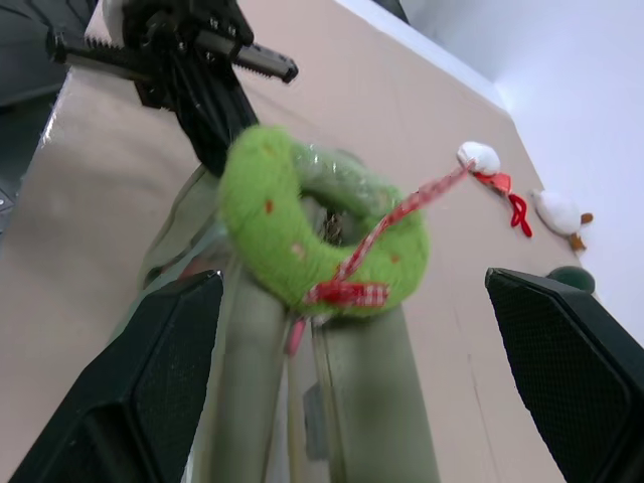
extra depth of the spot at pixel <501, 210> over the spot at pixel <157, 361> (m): 0.528
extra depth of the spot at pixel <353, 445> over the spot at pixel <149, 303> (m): 0.040
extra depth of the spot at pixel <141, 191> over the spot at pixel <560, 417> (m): 0.216
